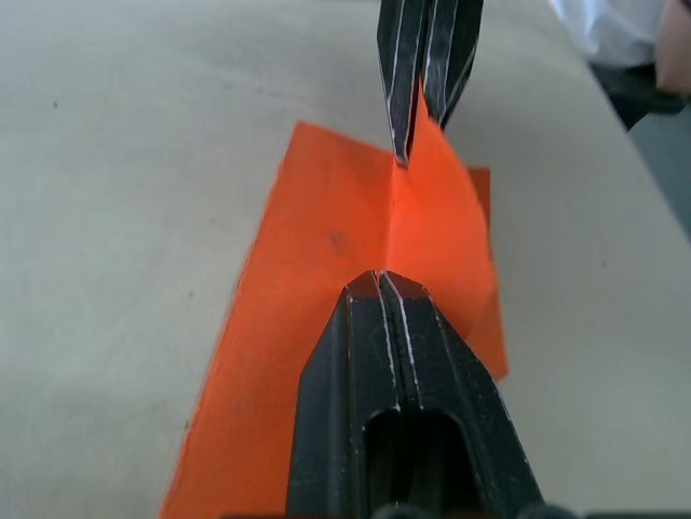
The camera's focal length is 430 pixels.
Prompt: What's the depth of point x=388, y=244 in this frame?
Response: about 0.118 metres

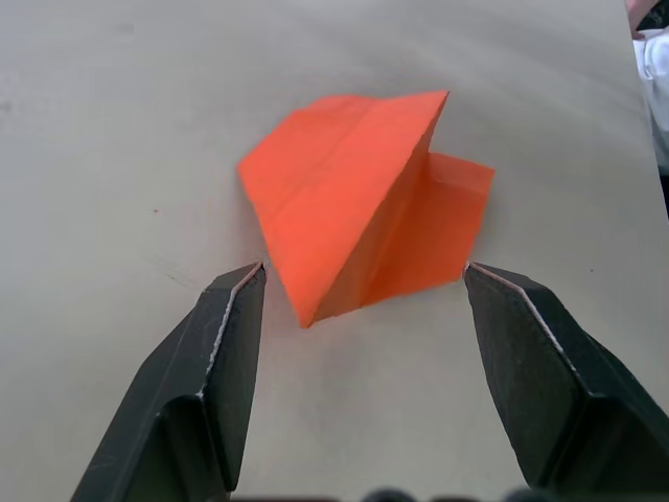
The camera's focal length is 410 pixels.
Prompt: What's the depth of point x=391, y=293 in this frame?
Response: about 0.157 metres

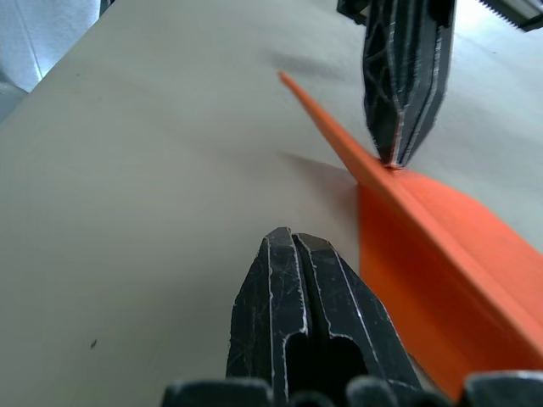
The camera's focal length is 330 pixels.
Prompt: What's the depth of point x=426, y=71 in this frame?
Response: about 0.115 metres

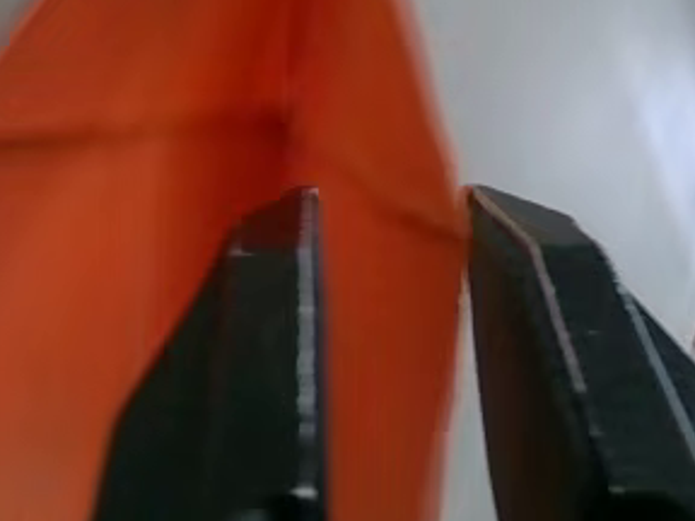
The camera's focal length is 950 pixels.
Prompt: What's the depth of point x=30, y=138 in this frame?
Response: about 0.096 metres

